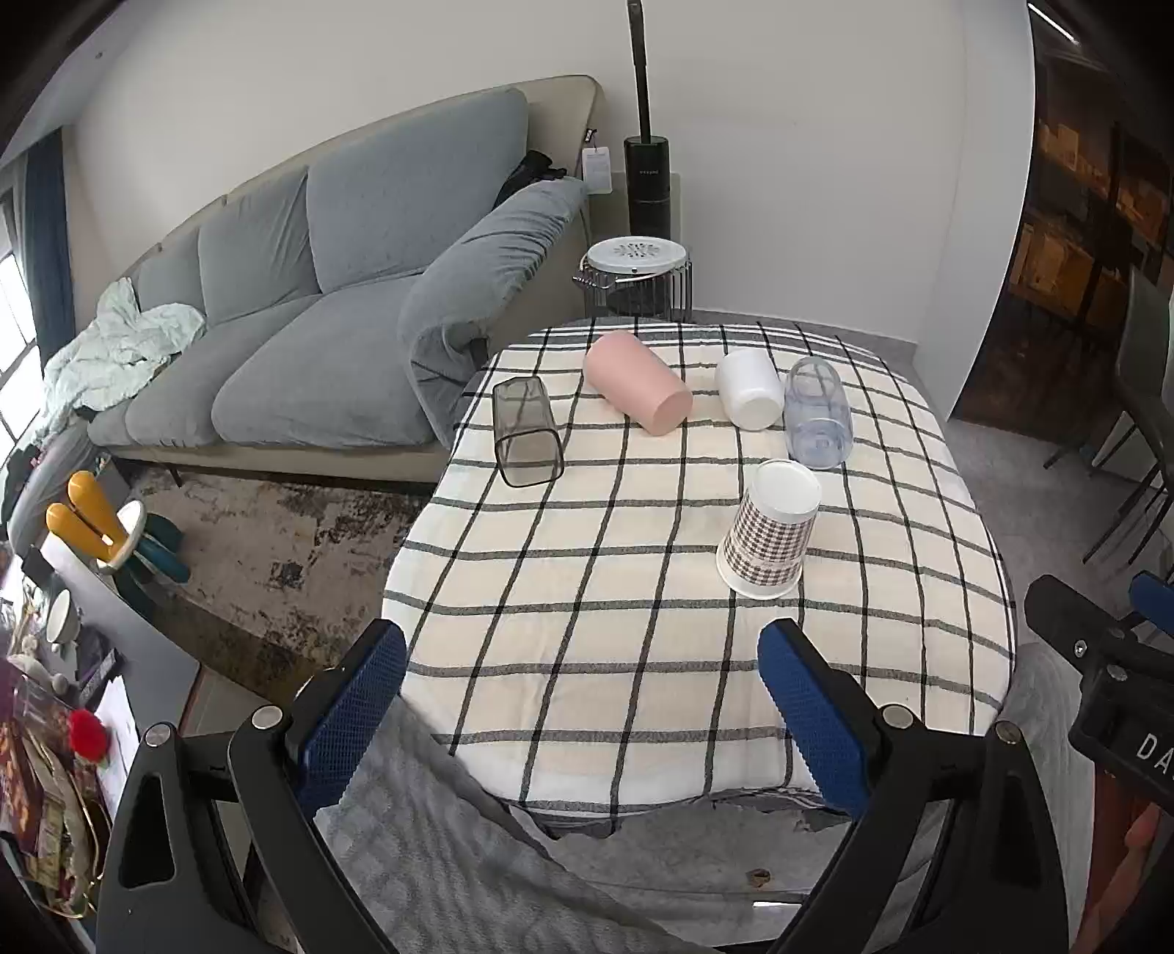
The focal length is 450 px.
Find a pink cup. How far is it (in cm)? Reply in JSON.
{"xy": [621, 369], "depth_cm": 44.0}
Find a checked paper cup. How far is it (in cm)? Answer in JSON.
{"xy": [760, 555], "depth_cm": 30.1}
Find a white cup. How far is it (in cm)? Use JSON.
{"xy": [748, 379], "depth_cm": 41.6}
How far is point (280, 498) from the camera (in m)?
1.154
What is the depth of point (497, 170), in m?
0.903
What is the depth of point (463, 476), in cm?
44.7
